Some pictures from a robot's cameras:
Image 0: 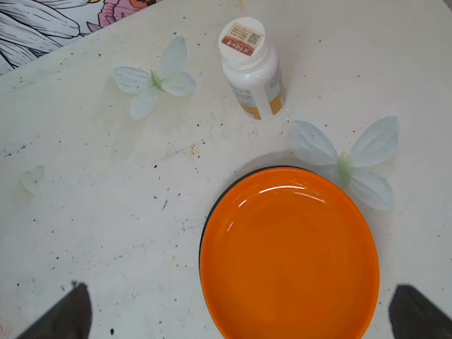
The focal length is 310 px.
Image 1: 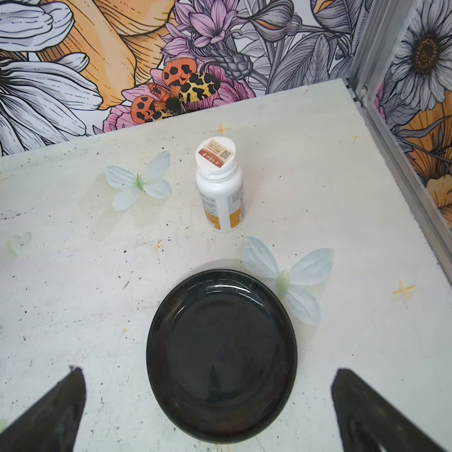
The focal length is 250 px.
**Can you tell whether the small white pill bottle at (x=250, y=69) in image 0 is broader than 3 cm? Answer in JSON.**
{"result": true}

